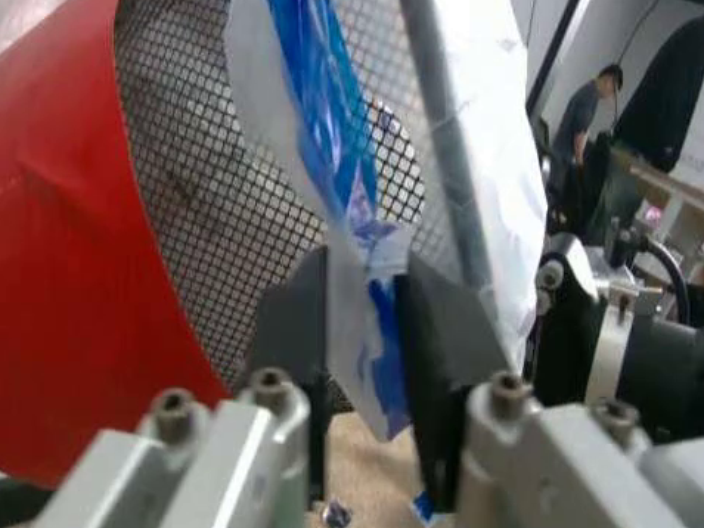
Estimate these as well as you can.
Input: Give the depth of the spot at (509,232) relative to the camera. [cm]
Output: 16.3 centimeters
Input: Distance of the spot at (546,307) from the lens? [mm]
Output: 250 millimeters
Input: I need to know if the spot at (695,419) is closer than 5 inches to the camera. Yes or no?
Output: no
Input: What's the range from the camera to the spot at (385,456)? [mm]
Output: 931 millimeters
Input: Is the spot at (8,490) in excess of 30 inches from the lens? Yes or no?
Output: no
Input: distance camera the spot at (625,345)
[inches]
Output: 9.2 inches
